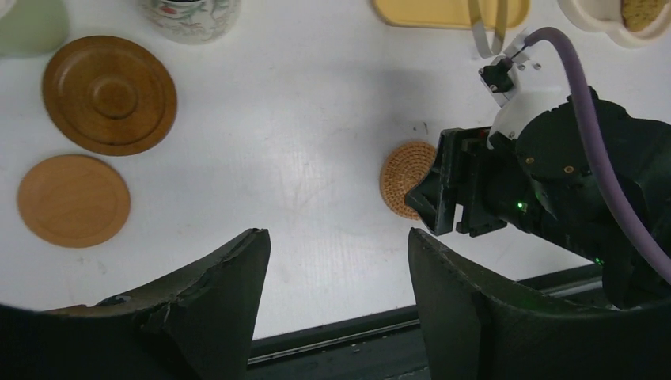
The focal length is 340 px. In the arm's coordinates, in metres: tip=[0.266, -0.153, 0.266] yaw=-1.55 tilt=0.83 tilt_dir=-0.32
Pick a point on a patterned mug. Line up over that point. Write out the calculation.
Patterned mug: at (191, 21)
Spot straight below the gripper: (264, 188)
Gap right in the picture ≈ -0.065 m
Gap up in the picture ≈ 0.146 m
Picture right, in the arm's axes = (cos(yaw), sin(yaw)) = (cos(-1.55), sin(-1.55)) = (0.021, -1.000)
Picture up, in the arm's axes = (-sin(yaw), cos(yaw)) = (1.000, 0.021)
Move = gap right · picture right + gap up · picture up = -0.065 · (0.021, -1.000) + 0.146 · (1.000, 0.021) = (0.145, 0.068) m
Target = tip + move = (0.266, -0.153) + (0.145, 0.068) = (0.411, -0.085) m
Distance to move = √(0.145² + 0.068²) = 0.160 m
Already lined up (within 0.02 m)? 0.160 ≥ 0.02, so no
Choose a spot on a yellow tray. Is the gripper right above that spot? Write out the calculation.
Yellow tray: at (420, 15)
Spot straight below the gripper: (264, 188)
Gap right in the picture ≈ 0.186 m
Gap up in the picture ≈ 0.204 m
Picture right, in the arm's axes = (cos(yaw), sin(yaw)) = (cos(-1.55), sin(-1.55)) = (0.021, -1.000)
Picture up, in the arm's axes = (-sin(yaw), cos(yaw)) = (1.000, 0.021)
Move = gap right · picture right + gap up · picture up = 0.186 · (0.021, -1.000) + 0.204 · (1.000, 0.021) = (0.208, -0.182) m
Target = tip + move = (0.266, -0.153) + (0.208, -0.182) = (0.474, -0.335) m
Distance to move = √(0.208² + (-0.182)²) = 0.276 m
Lined up (within 0.02 m)? 0.276 ≥ 0.02, so no
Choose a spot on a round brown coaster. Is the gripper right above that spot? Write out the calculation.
Round brown coaster: at (408, 162)
Spot straight below the gripper: (264, 188)
Gap right in the picture ≈ 0.175 m
Gap up in the picture ≈ 0.028 m
Picture right, in the arm's axes = (cos(yaw), sin(yaw)) = (cos(-1.55), sin(-1.55)) = (0.021, -1.000)
Picture up, in the arm's axes = (-sin(yaw), cos(yaw)) = (1.000, 0.021)
Move = gap right · picture right + gap up · picture up = 0.175 · (0.021, -1.000) + 0.028 · (1.000, 0.021) = (0.032, -0.174) m
Target = tip + move = (0.266, -0.153) + (0.032, -0.174) = (0.298, -0.327) m
Distance to move = √(0.032² + (-0.174)²) = 0.177 m
Lined up (within 0.02 m)? 0.177 ≥ 0.02, so no
